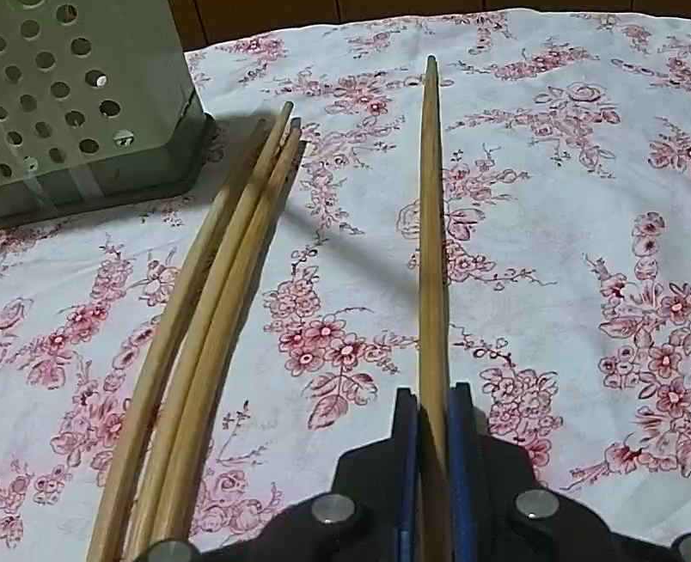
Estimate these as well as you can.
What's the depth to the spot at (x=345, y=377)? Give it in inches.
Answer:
I'd estimate 5.7in.
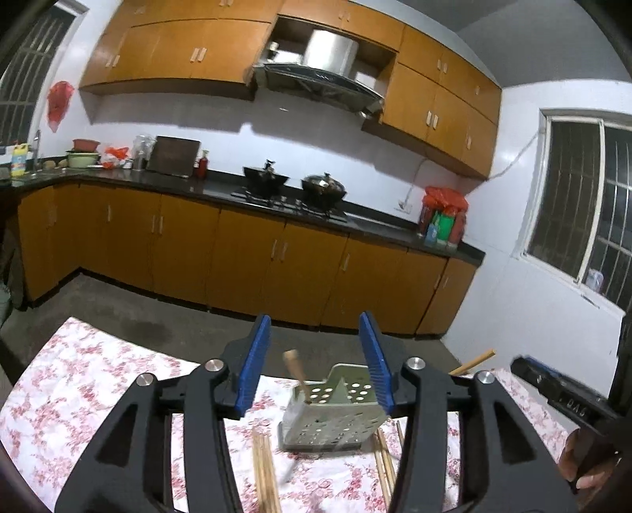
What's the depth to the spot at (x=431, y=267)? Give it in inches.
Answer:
I'd estimate 62.7in.
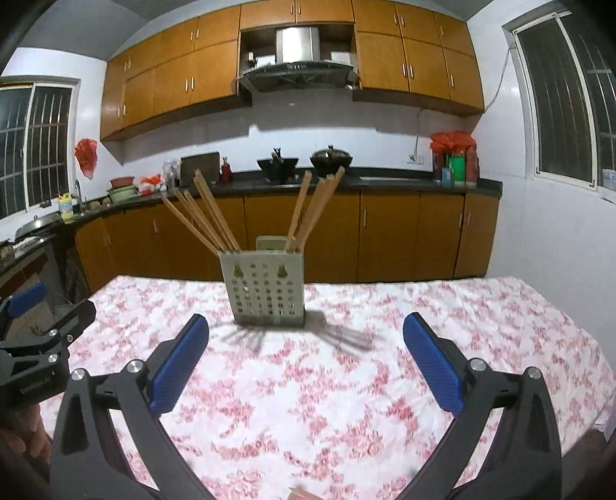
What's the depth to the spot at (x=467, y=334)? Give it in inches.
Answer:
I'd estimate 13.0in.
